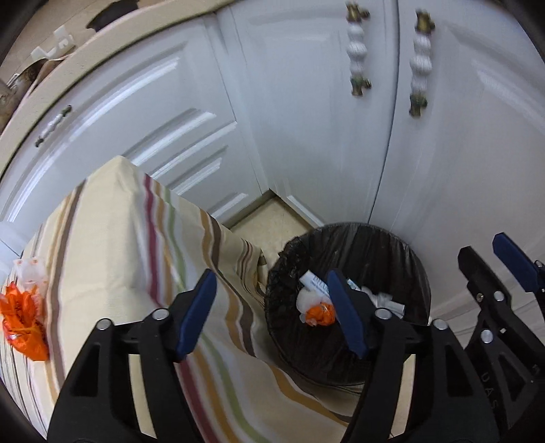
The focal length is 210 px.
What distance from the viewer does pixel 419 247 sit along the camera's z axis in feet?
0.995

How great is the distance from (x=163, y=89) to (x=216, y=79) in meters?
0.133

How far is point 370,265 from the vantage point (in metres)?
0.366

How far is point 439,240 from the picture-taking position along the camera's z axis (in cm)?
25.4

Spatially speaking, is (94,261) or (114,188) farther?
(114,188)

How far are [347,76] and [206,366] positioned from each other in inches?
13.84

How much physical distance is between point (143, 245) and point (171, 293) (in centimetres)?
4.7

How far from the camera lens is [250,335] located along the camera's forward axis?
0.262m

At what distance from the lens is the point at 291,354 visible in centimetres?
27.2

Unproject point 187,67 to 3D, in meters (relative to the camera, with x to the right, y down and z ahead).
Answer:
(-0.194, -0.343, 0.352)

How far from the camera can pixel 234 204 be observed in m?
0.727

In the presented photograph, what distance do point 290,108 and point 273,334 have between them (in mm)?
398

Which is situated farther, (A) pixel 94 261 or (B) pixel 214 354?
(B) pixel 214 354

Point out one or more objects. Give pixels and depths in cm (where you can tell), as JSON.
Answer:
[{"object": "striped tablecloth", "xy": [136, 245], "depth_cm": 14.6}, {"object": "black-lined bin", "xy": [382, 245], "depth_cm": 34.3}, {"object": "orange wrapper", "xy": [24, 324]}]

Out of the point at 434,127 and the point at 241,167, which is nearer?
the point at 434,127

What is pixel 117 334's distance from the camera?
60 mm

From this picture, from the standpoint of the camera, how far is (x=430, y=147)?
190mm

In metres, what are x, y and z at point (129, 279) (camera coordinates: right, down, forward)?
(-0.103, 0.042, 0.121)
